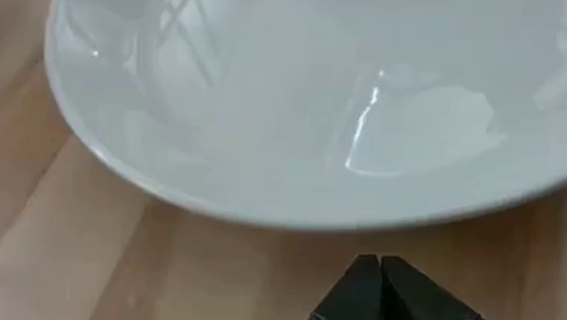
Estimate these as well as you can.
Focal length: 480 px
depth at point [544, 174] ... 0.106 metres
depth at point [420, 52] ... 0.164 metres
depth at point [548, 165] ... 0.111 metres
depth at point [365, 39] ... 0.173 metres
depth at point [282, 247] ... 0.137 metres
